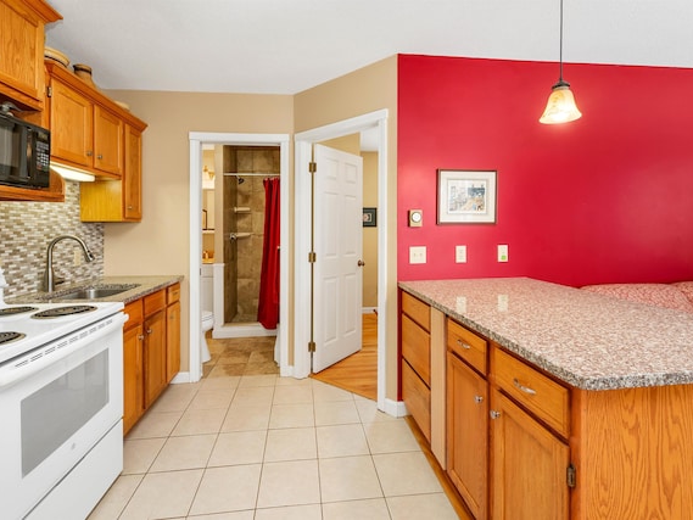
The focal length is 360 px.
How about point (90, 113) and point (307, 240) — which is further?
point (307, 240)

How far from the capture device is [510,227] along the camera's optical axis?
2.55m

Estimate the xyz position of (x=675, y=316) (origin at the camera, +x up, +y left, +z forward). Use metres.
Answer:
(-0.21, -1.24, 1.39)

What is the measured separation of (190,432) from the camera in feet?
7.20

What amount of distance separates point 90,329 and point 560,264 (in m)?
2.87

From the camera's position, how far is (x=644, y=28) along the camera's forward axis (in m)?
2.17

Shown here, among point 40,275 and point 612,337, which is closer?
point 612,337

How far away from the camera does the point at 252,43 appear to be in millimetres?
2243

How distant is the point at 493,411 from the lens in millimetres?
1265

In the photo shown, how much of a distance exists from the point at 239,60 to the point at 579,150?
248 centimetres

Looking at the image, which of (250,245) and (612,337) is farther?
(250,245)

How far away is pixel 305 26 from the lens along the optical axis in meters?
2.07

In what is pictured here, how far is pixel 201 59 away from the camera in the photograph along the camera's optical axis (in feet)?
7.96

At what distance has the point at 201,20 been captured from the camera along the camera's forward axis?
2.00 m

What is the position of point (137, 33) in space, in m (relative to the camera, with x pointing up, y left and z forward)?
(1.37, 1.27, 2.12)

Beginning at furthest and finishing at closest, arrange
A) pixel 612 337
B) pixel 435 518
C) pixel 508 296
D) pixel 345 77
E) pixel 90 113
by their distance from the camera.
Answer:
pixel 345 77 → pixel 90 113 → pixel 508 296 → pixel 435 518 → pixel 612 337

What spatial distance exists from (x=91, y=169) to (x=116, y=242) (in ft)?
2.77

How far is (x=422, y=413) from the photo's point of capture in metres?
2.03

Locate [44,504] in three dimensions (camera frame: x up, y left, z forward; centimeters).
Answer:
(-87, 107, 124)

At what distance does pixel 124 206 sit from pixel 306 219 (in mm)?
1366

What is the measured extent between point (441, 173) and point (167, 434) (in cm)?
243

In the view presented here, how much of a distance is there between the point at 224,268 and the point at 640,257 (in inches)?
152

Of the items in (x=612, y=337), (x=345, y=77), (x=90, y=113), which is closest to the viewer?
(x=612, y=337)
